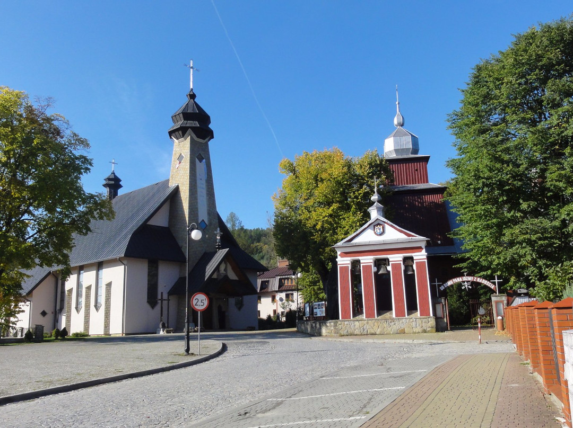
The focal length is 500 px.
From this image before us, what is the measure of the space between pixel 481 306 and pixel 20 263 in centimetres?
2558

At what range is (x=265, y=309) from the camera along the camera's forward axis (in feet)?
215

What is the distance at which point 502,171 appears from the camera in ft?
77.6

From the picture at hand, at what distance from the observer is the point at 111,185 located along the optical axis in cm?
5297

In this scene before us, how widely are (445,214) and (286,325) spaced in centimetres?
1648

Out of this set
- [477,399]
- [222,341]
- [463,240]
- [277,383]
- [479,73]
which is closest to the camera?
[477,399]

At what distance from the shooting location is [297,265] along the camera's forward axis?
3656 cm

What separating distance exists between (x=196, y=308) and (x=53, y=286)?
100 ft

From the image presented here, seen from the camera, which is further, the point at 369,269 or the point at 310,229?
the point at 310,229

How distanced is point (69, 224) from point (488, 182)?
845 inches

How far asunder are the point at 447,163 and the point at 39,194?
2228 centimetres

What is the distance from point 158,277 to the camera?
3606 centimetres

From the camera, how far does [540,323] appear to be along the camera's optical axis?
7.13 m

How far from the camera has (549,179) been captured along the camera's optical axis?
22219 mm

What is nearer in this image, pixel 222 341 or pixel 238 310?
pixel 222 341

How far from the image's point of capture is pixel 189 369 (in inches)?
518

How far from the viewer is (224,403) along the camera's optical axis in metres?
8.31

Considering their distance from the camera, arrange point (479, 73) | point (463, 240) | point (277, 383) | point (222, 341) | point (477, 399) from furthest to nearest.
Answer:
1. point (463, 240)
2. point (479, 73)
3. point (222, 341)
4. point (277, 383)
5. point (477, 399)

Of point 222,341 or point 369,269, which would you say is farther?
point 369,269

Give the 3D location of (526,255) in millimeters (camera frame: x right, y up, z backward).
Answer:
(10981, -1885, -23125)

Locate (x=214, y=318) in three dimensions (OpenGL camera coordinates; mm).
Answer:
(-5291, -7711, -37125)

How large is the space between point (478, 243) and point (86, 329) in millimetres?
27712

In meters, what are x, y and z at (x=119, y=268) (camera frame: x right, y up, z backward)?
(-11.57, -3.76, -34.88)
